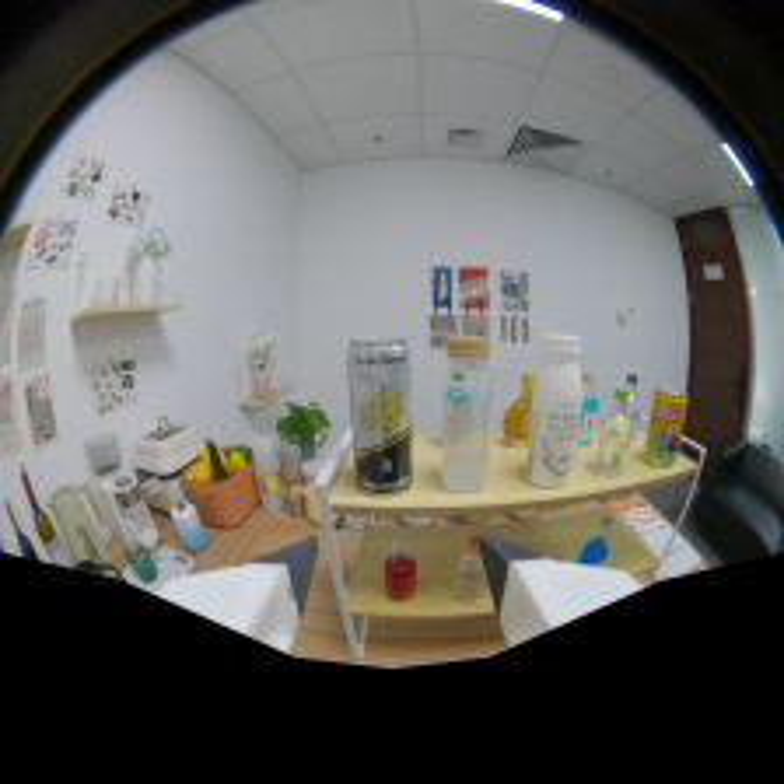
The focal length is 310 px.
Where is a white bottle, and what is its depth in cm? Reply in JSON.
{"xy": [558, 411], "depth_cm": 24.9}
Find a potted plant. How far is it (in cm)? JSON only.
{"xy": [302, 425], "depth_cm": 146.6}
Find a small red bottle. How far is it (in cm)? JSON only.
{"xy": [400, 575], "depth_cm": 30.8}
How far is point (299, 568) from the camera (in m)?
0.105
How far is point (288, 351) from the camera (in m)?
1.947
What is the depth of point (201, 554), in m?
0.548
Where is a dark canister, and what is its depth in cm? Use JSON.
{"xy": [379, 418], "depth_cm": 25.8}
